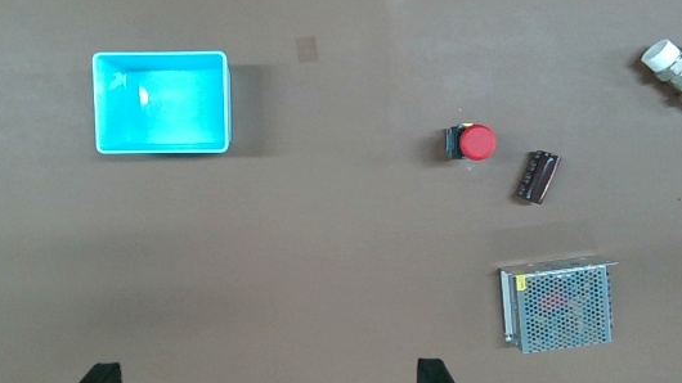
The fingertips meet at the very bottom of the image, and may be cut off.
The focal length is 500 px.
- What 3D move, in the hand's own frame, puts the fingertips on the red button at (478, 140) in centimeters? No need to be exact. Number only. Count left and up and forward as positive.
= (-20, 8, 37)
